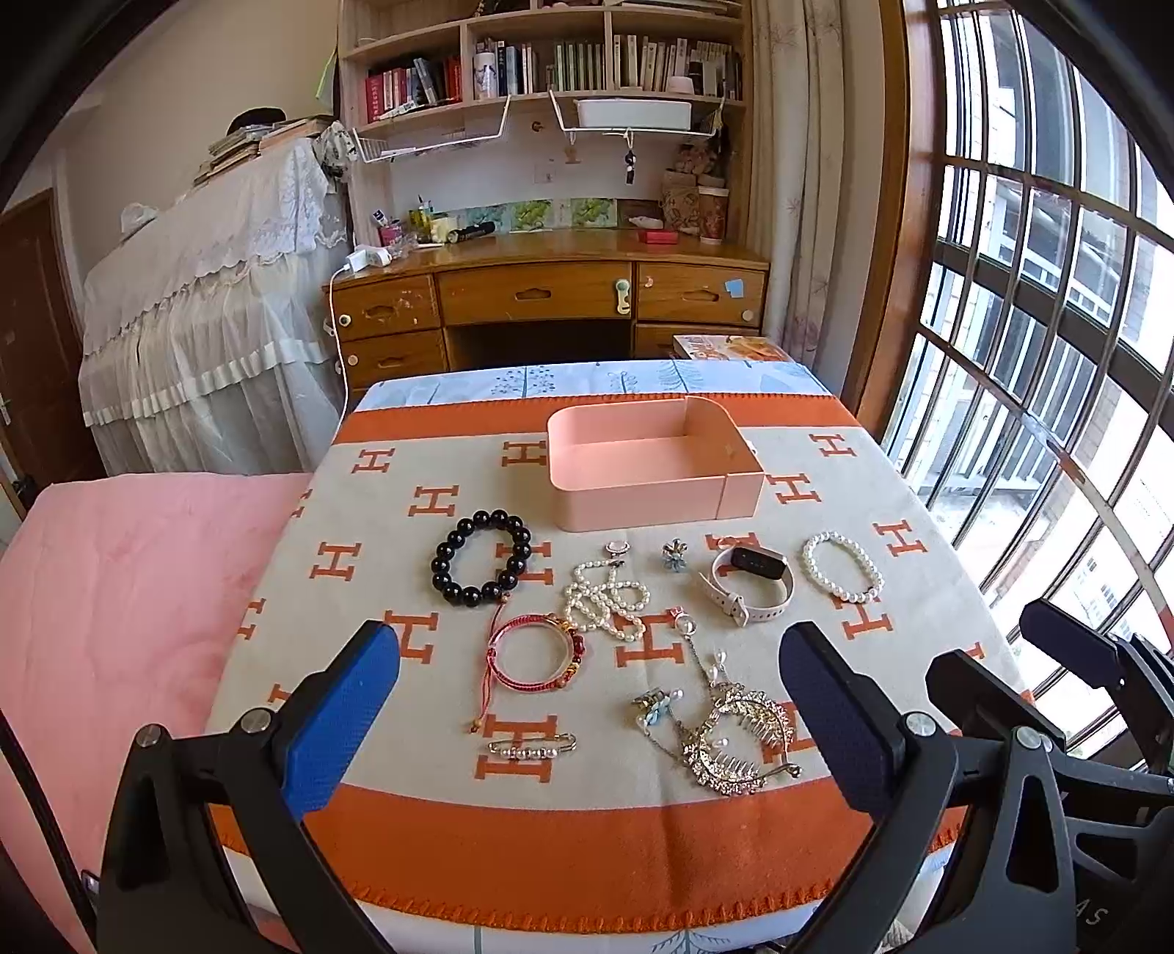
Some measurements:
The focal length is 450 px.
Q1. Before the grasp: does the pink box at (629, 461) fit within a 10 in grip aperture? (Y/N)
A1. Y.

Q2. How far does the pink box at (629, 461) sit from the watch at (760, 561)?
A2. 17.3 cm.

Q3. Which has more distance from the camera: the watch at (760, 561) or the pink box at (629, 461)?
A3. The pink box.

